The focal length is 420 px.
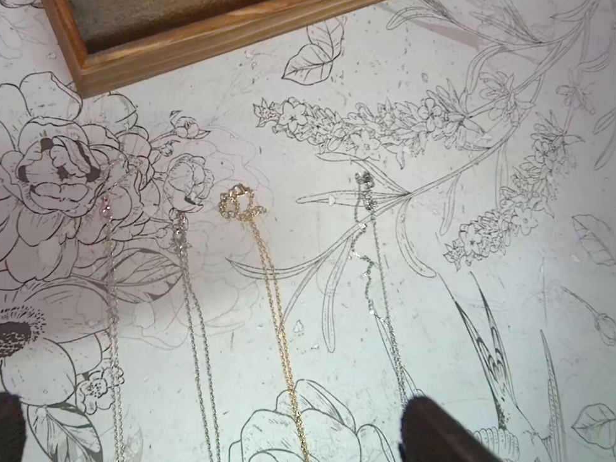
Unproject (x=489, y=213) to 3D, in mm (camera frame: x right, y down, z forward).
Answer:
(122, -14, 333)

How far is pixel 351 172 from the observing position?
11.27 inches

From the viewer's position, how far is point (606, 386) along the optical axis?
1.167ft

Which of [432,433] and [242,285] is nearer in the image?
[432,433]

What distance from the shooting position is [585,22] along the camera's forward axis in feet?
1.370

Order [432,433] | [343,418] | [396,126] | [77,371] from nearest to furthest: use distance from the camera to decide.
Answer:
[432,433] → [77,371] → [343,418] → [396,126]

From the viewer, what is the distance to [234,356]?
236mm

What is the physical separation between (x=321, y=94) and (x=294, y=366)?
0.160 meters

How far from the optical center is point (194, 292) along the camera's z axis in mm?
229

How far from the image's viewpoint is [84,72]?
182 mm

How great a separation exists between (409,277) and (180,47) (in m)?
0.194

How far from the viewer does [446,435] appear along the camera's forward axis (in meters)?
0.090

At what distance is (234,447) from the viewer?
0.231m

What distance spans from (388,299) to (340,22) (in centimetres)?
17.8

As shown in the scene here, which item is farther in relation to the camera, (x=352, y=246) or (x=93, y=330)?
(x=352, y=246)

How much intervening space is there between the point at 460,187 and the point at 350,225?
0.308 feet

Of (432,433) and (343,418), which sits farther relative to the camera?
(343,418)

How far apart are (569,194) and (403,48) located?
165 millimetres

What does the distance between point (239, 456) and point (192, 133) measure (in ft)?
0.543

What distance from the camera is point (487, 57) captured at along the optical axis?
0.357 meters

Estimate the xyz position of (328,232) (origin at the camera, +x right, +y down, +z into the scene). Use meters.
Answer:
(0.010, 0.000, 0.272)

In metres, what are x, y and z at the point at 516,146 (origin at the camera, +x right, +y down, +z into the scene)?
(0.151, -0.062, 0.355)

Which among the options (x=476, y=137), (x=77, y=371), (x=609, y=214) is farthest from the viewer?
(x=609, y=214)
